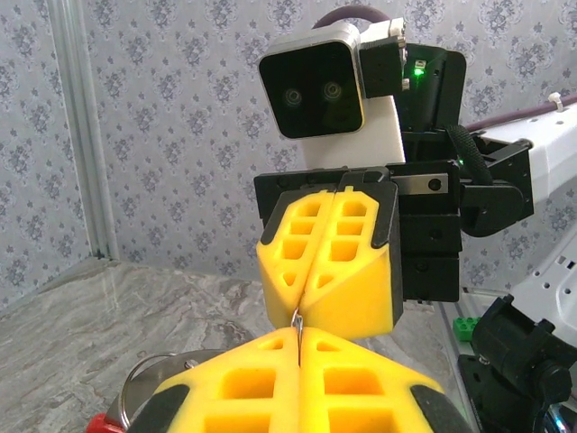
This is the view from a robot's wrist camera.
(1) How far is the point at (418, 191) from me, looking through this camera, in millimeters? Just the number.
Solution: 171
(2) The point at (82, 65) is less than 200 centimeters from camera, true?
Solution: Yep
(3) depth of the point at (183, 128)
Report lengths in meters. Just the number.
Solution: 0.714
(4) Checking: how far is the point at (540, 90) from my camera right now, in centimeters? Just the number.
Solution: 58.0
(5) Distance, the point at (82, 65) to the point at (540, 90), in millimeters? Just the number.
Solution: 842
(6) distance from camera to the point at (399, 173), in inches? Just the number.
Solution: 6.9
